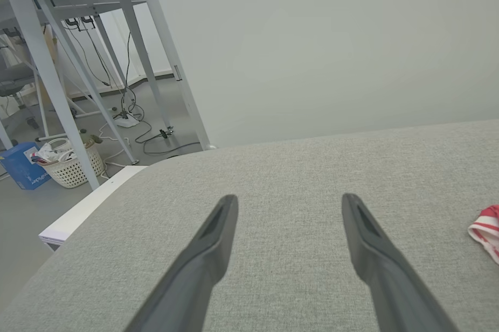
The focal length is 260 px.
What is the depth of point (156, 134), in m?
1.585
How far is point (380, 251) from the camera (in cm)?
7.8
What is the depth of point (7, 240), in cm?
104.3
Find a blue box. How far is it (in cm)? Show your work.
Location: (23, 167)
Edge pixels: (13, 146), (37, 187)
Size in the image = sqrt((37 - 13)^2 + (187 - 146)^2) = 48 px
Actual size ≈ 23.0 cm
Depth = focal length * actual size / size in the image = 260 * 23.0 / 48 = 124.6 cm
